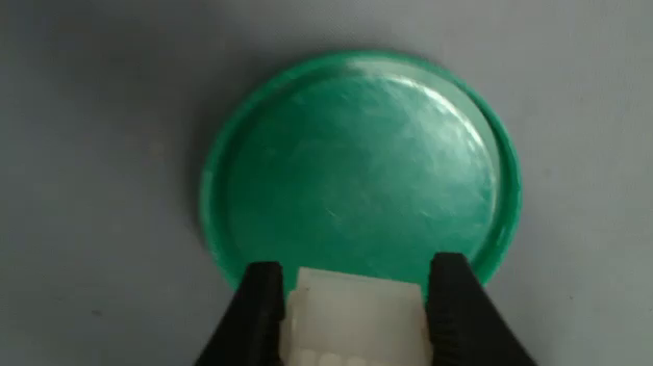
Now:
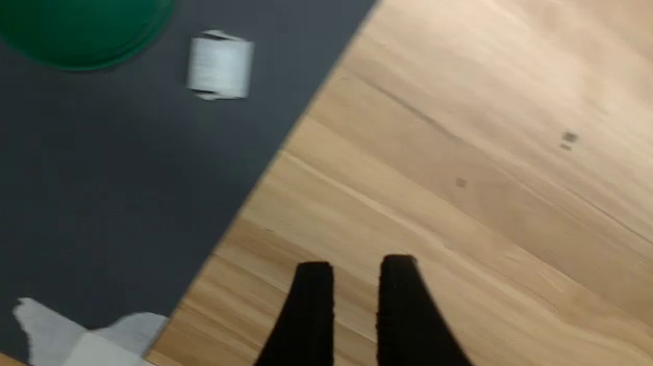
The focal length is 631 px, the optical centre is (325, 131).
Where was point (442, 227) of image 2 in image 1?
out of view
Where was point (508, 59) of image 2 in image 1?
out of view
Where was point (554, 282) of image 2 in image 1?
out of view
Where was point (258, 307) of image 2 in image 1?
out of view
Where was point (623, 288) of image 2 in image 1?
out of view
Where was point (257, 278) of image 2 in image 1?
out of view
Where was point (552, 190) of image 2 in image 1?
out of view
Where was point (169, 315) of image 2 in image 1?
out of view
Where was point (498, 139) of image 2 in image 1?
out of view
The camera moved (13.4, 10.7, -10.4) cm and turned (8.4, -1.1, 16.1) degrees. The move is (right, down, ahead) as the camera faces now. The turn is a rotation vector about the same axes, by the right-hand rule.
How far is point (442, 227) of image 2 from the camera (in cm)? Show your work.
In image 1: out of view, so can't triangulate
Depth by eye ≈ 31.3 cm
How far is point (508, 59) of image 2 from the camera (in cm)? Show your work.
In image 1: out of view, so can't triangulate
Depth by eye ≈ 30.0 cm
